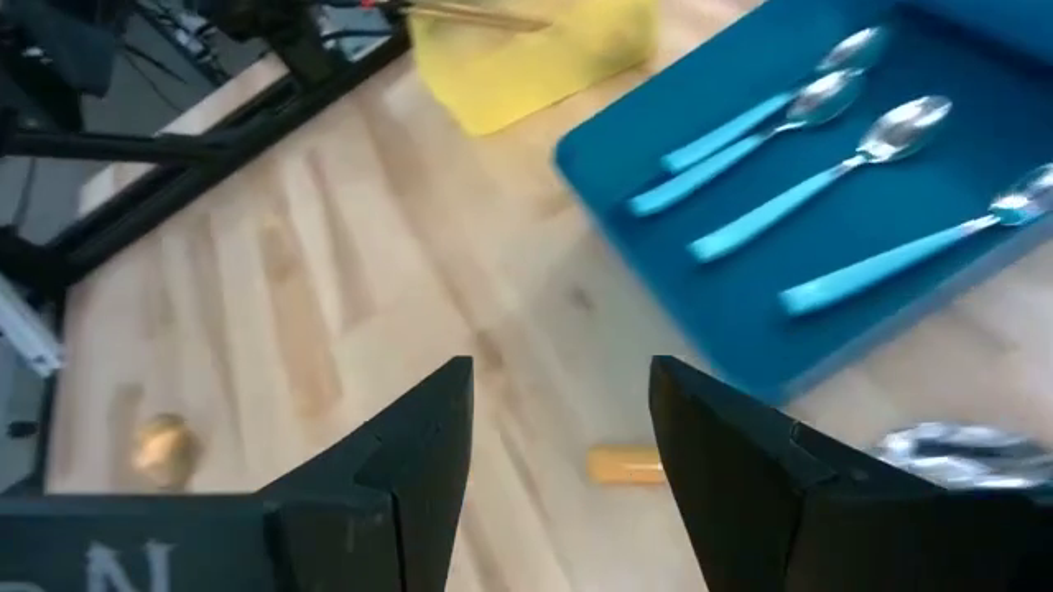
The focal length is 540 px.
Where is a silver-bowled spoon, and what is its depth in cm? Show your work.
Position in the image: (828, 96)
Opposite edges: (631, 209), (861, 78)
Apparent size = sqrt((861 - 631)^2 + (209 - 78)^2) = 265 px
Actual size ≈ 16.0 cm
Distance from the camera = focal length * actual size / apparent size = 540 * 16.0 / 265 = 32.6 cm
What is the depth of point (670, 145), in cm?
34.8
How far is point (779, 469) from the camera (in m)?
0.07
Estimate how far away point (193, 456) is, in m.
0.39
